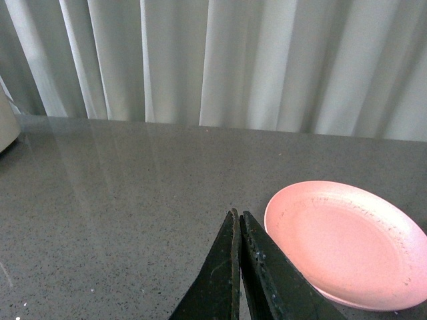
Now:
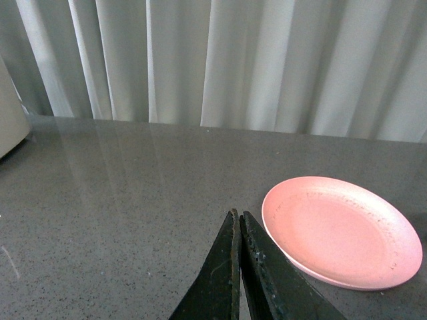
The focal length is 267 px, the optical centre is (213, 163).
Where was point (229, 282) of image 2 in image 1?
on the gripper
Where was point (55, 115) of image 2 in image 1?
[48, 115]
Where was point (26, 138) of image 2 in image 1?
[17, 140]
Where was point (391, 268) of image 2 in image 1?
[406, 283]
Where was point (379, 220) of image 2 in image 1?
[390, 228]
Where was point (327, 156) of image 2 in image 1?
[332, 157]
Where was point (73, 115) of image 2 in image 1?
[66, 115]
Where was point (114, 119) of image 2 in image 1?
[109, 118]
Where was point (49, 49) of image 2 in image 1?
[39, 46]
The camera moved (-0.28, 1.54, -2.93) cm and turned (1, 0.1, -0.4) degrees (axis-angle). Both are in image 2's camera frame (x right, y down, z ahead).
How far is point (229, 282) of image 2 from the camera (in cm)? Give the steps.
In image 1: it moves with the camera, so can't triangulate
Depth by eye ≈ 6.4 cm
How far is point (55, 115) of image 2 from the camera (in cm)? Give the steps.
In image 1: (48, 115)
Lens distortion: small
Without the rotation = (48, 115) rotated by (-1, -0.1, 0.4) degrees = (48, 119)
Parallax in x = 48 − 55 = -7 px, too small to triangulate
Depth by eye ≈ 81.8 cm
